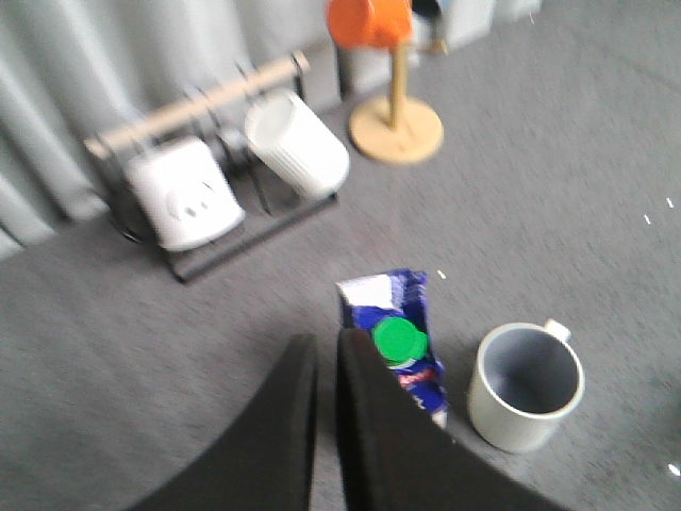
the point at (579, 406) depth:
507 millimeters
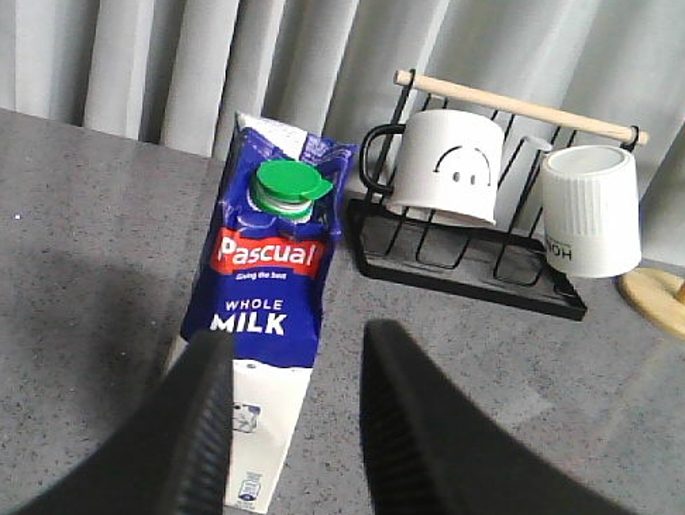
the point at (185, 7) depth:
684 millimeters
